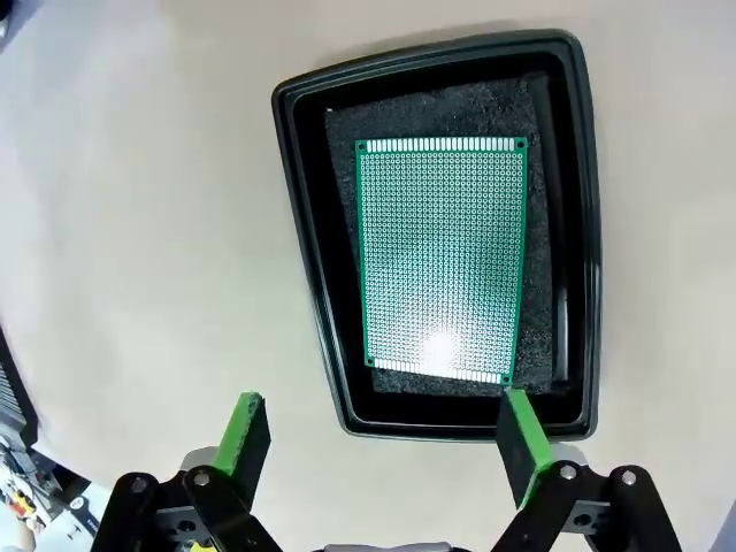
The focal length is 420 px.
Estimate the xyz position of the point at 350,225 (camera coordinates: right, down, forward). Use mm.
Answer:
(-10, -30, 207)

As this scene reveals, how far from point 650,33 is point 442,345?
0.627ft

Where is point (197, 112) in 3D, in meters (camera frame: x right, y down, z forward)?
(-0.107, -0.107, 0.225)

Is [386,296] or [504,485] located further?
[504,485]

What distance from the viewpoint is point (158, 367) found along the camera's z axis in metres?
0.313

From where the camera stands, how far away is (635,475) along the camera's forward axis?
0.265 feet

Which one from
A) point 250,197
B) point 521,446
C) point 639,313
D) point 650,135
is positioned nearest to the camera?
point 521,446

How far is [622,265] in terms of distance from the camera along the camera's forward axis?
0.582 ft

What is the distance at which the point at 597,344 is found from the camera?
0.161 meters

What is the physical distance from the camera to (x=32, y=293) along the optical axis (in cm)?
36.6

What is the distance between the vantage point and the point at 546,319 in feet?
0.614

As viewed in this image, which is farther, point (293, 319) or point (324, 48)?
point (293, 319)

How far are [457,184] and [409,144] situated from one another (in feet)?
0.094

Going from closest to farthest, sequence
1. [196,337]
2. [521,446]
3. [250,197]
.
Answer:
[521,446] → [250,197] → [196,337]

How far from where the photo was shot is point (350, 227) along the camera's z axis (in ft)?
0.681

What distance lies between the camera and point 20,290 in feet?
1.243

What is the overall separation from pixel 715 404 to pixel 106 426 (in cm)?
56.1

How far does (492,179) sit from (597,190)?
0.048 m

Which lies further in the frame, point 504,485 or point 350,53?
point 504,485

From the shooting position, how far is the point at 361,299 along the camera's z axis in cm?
21.4

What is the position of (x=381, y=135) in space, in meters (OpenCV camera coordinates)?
(0.005, -0.071, 0.186)

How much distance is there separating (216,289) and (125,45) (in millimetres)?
195

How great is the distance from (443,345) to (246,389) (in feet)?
0.504
